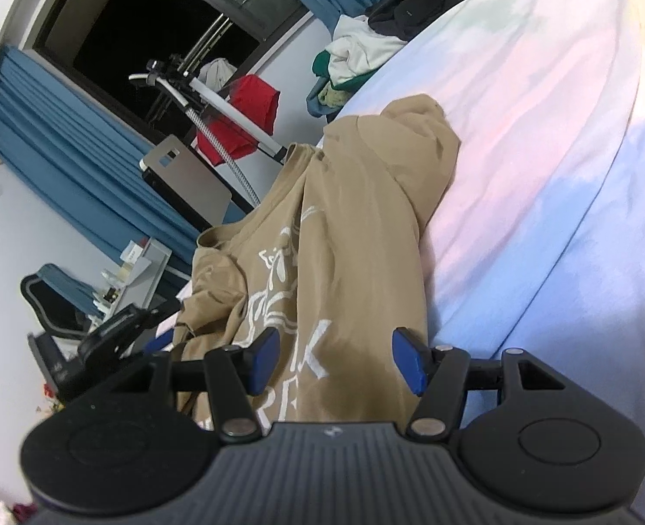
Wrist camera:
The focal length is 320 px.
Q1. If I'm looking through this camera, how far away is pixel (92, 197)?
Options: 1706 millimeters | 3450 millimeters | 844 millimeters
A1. 1706 millimeters

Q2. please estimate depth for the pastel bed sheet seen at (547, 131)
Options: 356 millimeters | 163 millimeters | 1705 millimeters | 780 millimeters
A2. 163 millimeters

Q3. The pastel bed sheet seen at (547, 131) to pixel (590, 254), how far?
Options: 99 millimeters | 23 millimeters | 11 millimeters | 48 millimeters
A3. 99 millimeters

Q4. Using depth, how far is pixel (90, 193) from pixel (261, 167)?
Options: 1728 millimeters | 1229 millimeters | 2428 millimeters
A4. 1229 millimeters

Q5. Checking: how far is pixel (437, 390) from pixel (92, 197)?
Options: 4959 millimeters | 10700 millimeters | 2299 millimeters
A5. 2299 millimeters

